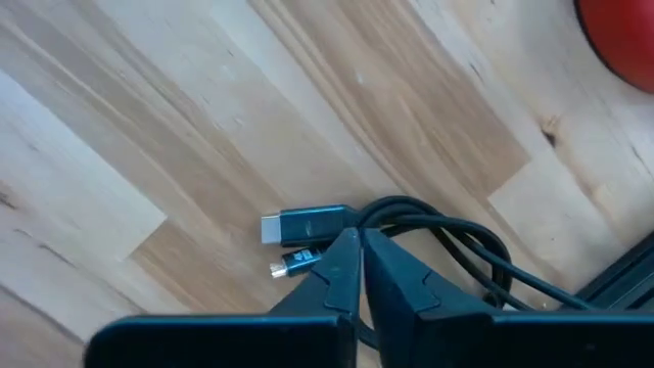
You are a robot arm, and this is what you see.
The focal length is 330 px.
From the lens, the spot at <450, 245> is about 19.1 cm away.
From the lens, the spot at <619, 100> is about 18.6 cm away.
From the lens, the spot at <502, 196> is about 19.3 cm away.
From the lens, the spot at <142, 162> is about 17.4 cm away.
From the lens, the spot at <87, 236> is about 18.0 cm away.
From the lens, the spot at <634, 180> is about 19.7 cm away.
